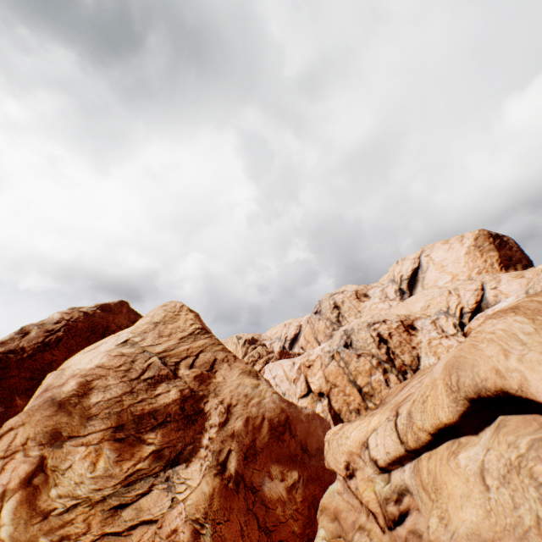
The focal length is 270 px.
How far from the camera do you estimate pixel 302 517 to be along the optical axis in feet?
65.2

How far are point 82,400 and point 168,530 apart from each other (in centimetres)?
1155

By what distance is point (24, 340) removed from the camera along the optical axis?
39.5m

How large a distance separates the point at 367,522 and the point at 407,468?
4.48 metres

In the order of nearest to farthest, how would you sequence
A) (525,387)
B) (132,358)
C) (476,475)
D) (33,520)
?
1. (525,387)
2. (476,475)
3. (33,520)
4. (132,358)

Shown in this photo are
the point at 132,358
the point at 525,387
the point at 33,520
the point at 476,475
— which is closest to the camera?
the point at 525,387

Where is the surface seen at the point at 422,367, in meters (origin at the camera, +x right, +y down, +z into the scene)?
(22.24, 14.14, 39.88)

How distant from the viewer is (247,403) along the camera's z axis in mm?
23953

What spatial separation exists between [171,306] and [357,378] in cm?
2961

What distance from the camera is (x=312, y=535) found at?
19516mm

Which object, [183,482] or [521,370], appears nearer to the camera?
[521,370]

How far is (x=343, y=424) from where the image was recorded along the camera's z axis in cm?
1634

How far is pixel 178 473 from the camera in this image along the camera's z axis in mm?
19750

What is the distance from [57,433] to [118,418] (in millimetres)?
4091

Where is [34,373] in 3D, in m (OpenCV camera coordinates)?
(-32.40, 14.08, 37.09)

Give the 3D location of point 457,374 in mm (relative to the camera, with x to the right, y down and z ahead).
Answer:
(6869, 3816, 9969)

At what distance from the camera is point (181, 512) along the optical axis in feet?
58.3

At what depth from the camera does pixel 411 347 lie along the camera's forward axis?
41625mm

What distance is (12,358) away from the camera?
121 ft

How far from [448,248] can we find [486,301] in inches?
1370

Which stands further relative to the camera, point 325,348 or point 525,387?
point 325,348

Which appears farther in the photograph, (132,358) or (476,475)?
(132,358)

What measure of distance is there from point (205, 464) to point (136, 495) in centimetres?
467
